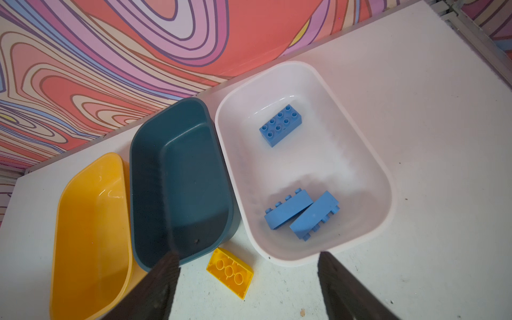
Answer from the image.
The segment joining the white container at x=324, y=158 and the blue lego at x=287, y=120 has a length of 3 inches.
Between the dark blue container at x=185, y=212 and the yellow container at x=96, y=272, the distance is 8 inches.
